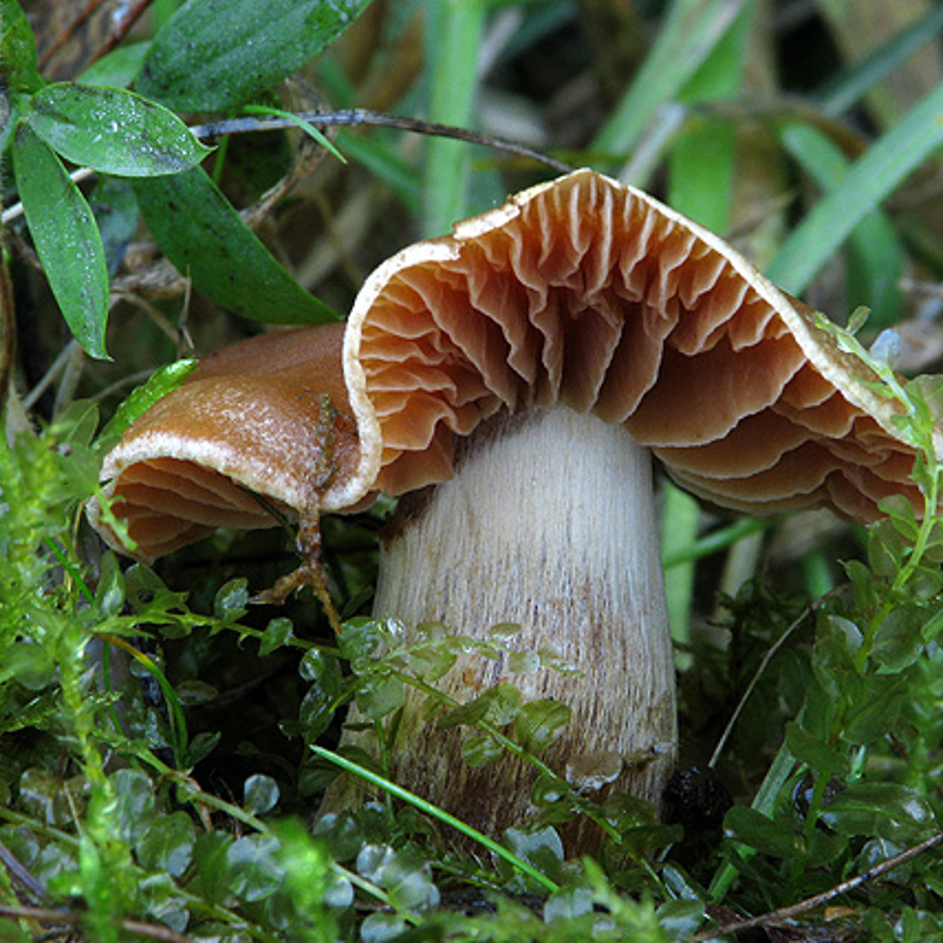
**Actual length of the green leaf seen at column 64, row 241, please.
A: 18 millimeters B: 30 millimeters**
A

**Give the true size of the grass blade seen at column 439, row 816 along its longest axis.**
19 millimeters.

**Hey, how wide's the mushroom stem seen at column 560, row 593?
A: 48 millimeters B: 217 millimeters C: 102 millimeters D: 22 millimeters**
D

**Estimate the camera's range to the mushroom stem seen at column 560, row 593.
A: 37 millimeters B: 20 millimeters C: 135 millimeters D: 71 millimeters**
C

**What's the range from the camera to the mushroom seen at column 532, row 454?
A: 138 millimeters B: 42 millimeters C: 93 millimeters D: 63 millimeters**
A

